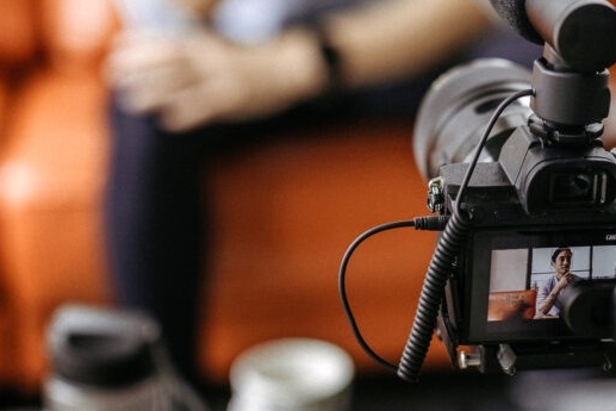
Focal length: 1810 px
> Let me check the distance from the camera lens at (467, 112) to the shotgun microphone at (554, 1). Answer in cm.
11.2 cm
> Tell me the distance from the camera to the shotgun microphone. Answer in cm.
80.7 cm
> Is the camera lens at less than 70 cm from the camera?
no
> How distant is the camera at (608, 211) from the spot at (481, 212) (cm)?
5.8 cm
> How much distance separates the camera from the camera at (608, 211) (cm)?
82.9 cm
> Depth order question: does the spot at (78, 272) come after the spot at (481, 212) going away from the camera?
yes
